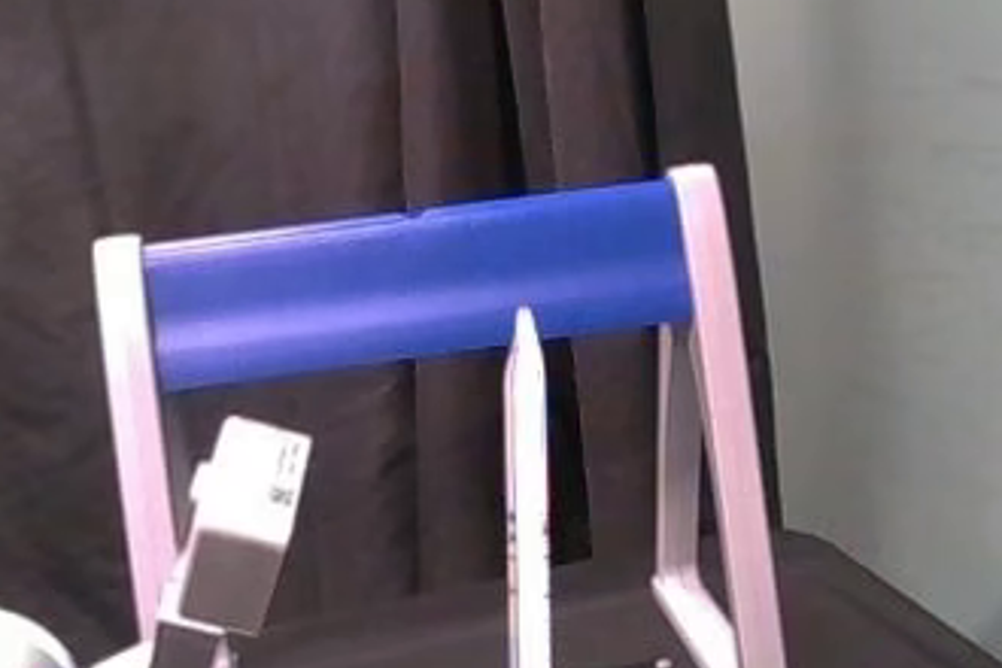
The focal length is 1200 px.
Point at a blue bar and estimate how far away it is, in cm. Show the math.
Position in the image: (423, 283)
Endpoints: (153, 319), (680, 250)
Span in the image = √((680 − 153)² + (319 − 250)²) = 531 px
True span ≈ 25.5 cm
Distance = focal length × true span / span in the image = 1200 × 25.5 / 531 = 57.6 cm
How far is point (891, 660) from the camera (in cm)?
65.0
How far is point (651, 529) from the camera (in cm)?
96.8
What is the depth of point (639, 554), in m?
0.802
